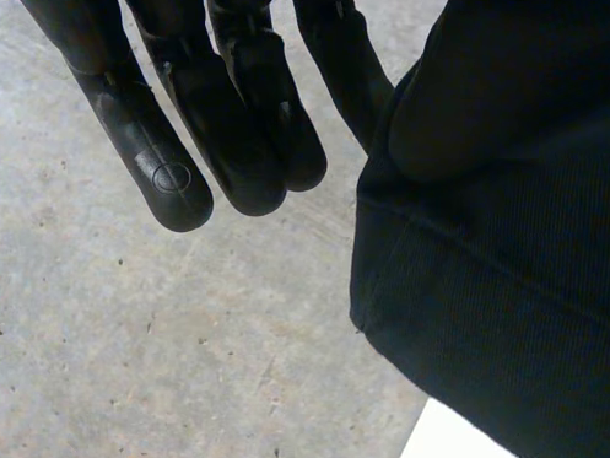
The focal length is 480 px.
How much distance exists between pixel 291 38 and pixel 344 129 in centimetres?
11.9

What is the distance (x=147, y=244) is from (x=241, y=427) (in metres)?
0.19

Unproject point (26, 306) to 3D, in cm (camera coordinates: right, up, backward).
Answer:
(-26.0, -7.2, -44.8)

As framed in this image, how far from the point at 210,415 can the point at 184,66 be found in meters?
0.38

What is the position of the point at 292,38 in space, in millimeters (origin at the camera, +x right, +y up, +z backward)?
(-13, 208, -523)

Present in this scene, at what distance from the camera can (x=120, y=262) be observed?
462 millimetres

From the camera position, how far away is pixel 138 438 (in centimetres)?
43.2

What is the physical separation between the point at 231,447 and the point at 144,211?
0.775ft

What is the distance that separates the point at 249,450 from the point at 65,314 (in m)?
0.21

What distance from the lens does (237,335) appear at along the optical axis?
1.497 ft

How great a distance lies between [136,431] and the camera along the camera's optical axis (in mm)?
433

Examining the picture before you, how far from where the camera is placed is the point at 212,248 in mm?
471

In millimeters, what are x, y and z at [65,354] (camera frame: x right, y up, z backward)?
(-220, -115, -442)

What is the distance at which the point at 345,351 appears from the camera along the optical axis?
0.46m

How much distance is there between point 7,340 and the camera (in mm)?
441

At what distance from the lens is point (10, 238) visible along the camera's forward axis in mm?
459

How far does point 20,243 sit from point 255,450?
0.970 feet

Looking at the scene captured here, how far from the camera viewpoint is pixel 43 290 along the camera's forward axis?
45.2cm
